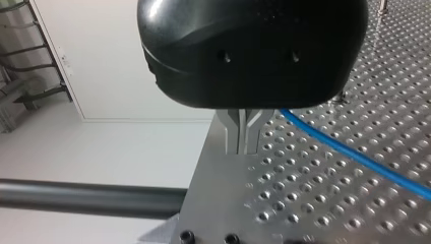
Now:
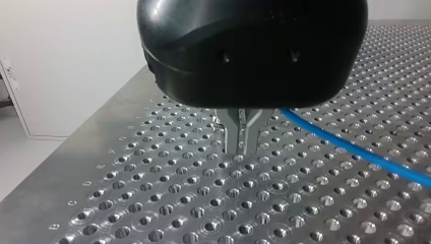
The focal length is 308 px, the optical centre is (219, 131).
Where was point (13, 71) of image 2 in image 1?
[67, 59]
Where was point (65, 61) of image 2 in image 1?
[116, 47]
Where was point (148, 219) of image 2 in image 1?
[317, 178]
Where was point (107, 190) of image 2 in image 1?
[270, 158]
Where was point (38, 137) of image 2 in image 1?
[92, 120]
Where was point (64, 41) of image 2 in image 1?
[115, 27]
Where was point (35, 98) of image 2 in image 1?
[88, 83]
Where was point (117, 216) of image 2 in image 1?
[290, 176]
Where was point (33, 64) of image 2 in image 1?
[86, 51]
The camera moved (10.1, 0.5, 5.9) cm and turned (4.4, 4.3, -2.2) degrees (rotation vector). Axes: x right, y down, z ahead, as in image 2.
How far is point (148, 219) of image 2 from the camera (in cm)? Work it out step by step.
Match in image 1: (317, 178)
Lens distortion: small
With the camera's turn undone = (317, 178) rotated by (-4.4, -4.3, 2.2) degrees = (291, 205)
Parallax in x = 291 - 148 = 143 px
Pixels from centre = 291 - 219 = 72 px
Depth = (focal length × move right - pixels from centre × move ahead) / parallax = (308 × 10.1 - 72 × 5.9) / 143 = (3110.8 - 424.8) / 143 = 2686 / 143 = 18.8 cm
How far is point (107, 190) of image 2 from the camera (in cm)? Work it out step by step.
Match in image 1: (270, 158)
Lens distortion: small
With the camera's turn undone = (270, 158) rotated by (-4.4, -4.3, 2.2) degrees = (245, 183)
Parallax in x = 245 - 107 = 138 px
Pixels from centre = 245 - 219 = 26 px
Depth = (focal length × move right - pixels from centre × move ahead) / parallax = (308 × 10.1 - 26 × 5.9) / 138 = (3110.8 - 153.4) / 138 = 2957.4 / 138 = 21.4 cm
